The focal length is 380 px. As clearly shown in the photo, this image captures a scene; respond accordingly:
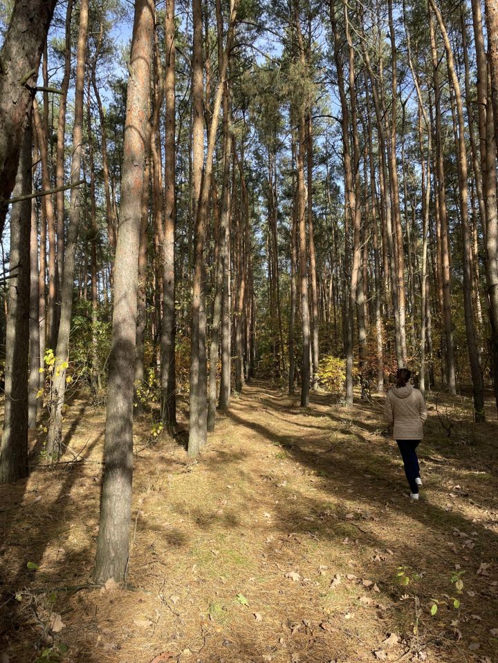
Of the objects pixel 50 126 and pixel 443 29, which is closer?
pixel 443 29

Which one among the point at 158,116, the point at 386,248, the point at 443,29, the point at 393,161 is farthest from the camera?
the point at 386,248

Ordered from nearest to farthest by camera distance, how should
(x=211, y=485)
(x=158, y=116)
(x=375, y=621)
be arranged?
(x=375, y=621)
(x=211, y=485)
(x=158, y=116)

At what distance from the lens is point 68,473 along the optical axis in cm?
643

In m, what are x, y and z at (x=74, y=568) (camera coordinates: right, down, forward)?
(-1.81, 2.46, 3.99)

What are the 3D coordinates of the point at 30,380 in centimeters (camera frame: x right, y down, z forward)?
(-505, 112, 887)

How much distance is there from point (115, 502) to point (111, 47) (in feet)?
61.5

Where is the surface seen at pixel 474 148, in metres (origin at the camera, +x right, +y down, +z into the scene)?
(7.33, -5.95, 12.52)

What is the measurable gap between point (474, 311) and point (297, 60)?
13.5 m

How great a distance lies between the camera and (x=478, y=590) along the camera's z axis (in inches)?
140

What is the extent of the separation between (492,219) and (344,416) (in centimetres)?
712

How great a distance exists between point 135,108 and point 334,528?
217 inches

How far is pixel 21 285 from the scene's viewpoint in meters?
5.95

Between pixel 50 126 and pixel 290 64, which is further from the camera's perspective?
pixel 50 126

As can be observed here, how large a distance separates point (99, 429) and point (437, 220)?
1417 centimetres

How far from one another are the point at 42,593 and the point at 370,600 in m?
2.99

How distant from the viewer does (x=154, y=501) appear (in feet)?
18.7

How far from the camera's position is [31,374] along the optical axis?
877 centimetres

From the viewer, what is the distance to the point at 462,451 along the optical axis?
25.6 ft

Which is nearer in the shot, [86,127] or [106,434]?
[106,434]

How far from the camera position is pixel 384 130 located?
13555 mm

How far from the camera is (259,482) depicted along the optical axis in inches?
257

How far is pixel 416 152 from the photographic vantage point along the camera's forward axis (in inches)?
866
